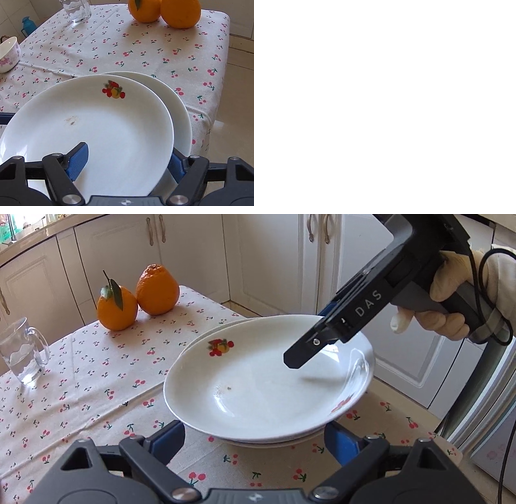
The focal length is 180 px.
(1) How far does pixel (31, 110) lie from the point of view of this shot? Roughly is fine.
Solution: 18 cm
(2) Straight-line distance, the cherry-print tablecloth near (107, 45) to pixel (31, 110)? Roughly is fine.
Solution: 22 cm
(3) Looking at this photo, what's the depth of the cherry-print tablecloth near (107, 45)? Roughly is fine.
Solution: 35 cm
(4) How far is pixel (56, 185) from where the picture was taken? Roughly is fine.
Solution: 6 cm
(5) Figure out whether pixel (37, 63) or pixel (60, 167) is nearer the camera.
Solution: pixel (60, 167)
